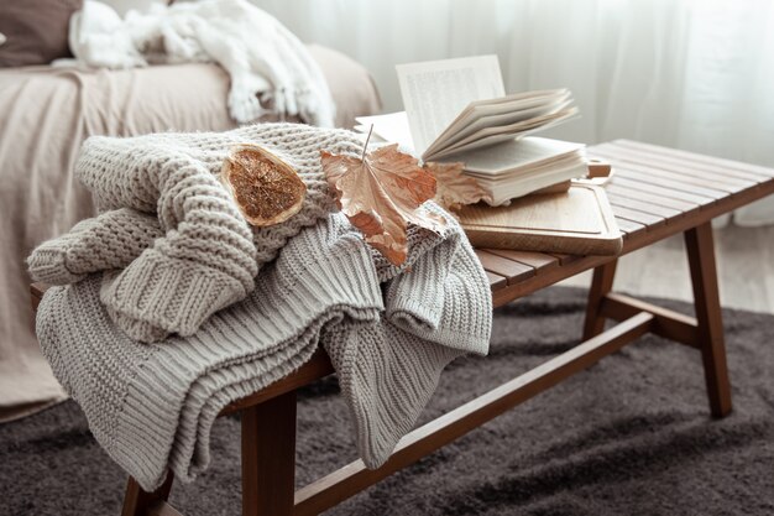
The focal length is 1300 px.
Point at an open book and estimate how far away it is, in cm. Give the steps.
Pixel: (481, 128)
Opposite edges: (357, 118), (585, 162)
Size in the image = sqrt((585 - 357)**2 + (162 - 118)**2) = 232 px
Physical size ~ 27.1 cm
Depth = focal length * physical size / size in the image = 1300 * 27.1 / 232 = 151.9 cm
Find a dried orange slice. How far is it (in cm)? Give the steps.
Pixel: (262, 184)
Opposite edges: (229, 152), (293, 214)
Size in the image = sqrt((293 - 229)**2 + (214 - 152)**2) = 89 px
Physical size ~ 8.2 cm
Depth = focal length * physical size / size in the image = 1300 * 8.2 / 89 = 119.8 cm
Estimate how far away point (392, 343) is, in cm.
121.7
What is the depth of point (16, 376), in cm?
183.6
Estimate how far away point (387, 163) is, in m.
1.264
